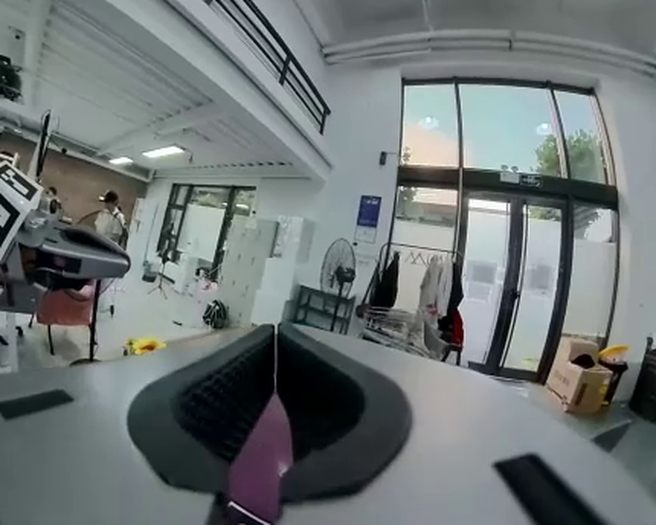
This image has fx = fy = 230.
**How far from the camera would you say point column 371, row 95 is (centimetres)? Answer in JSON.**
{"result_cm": 336}

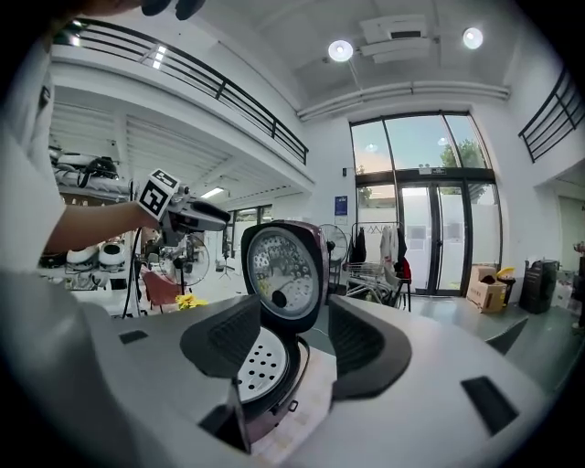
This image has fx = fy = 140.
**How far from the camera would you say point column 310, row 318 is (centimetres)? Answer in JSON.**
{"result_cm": 27}

